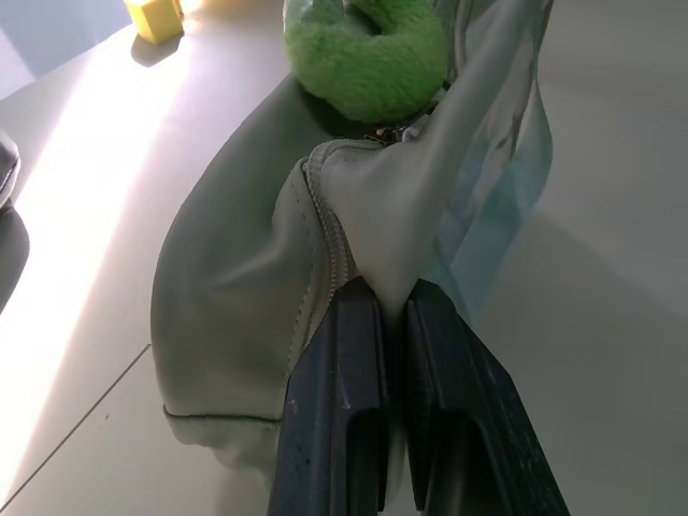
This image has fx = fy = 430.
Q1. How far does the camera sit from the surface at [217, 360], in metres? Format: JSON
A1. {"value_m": 0.113}

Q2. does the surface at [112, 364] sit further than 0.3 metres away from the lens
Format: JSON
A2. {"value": false}

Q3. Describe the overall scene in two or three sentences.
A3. A dark two-jawed gripper is pinching a soft grey-green zippered pouch above a pale surface. A fuzzy green item is at the top of the pouch, and a yellow block sits further back. A bright streak of light crosses the left side of the surface, and part of a dark object shows at the left edge.

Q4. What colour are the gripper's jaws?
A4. Black or very dark grey

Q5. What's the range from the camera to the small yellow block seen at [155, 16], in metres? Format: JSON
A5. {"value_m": 0.492}

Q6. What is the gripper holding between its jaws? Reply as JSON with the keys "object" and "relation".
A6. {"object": "zippered pouch", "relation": "between the gripper jaws"}

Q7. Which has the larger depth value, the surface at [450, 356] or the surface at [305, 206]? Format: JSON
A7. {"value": "surface at [305, 206]"}

